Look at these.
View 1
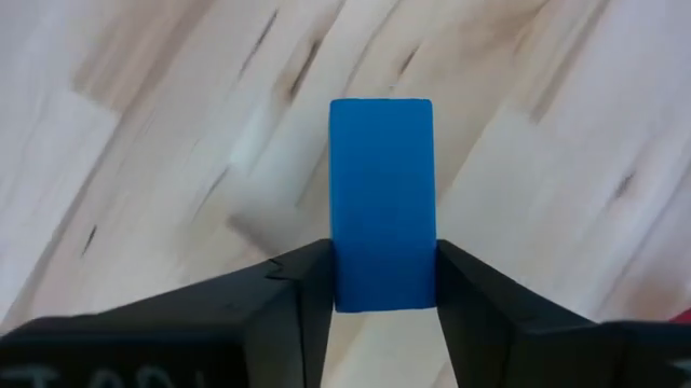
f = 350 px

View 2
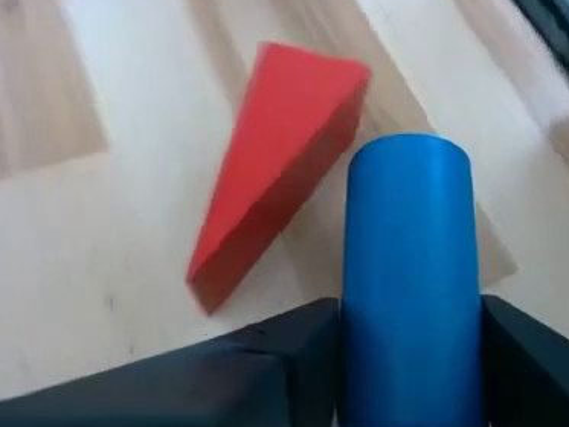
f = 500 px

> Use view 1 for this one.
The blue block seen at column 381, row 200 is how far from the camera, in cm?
10.1
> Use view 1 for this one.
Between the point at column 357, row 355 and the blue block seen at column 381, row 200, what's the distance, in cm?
9.0
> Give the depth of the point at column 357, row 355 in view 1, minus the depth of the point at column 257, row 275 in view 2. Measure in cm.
3.0
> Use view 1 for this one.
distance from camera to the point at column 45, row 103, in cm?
13.6
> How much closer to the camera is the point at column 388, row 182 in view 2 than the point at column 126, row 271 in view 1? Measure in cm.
4.3
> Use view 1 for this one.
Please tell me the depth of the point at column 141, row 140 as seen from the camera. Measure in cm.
14.1
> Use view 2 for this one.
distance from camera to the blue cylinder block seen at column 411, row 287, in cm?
9.0
